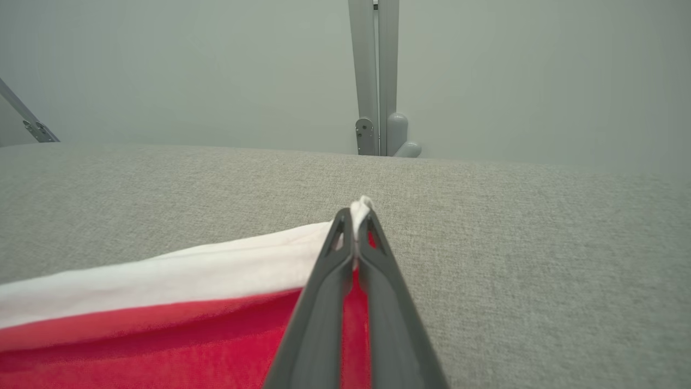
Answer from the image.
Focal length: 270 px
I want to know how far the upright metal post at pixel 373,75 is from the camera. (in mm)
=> Approx. 472 millimeters
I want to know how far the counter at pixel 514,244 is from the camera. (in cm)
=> Approx. 16.6 centimeters
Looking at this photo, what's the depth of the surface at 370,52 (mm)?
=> Approx. 448 millimeters
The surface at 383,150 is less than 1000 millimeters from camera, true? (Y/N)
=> Y
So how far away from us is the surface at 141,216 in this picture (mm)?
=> Approx. 207 millimeters
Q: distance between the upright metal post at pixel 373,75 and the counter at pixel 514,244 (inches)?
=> Approx. 15.5 inches
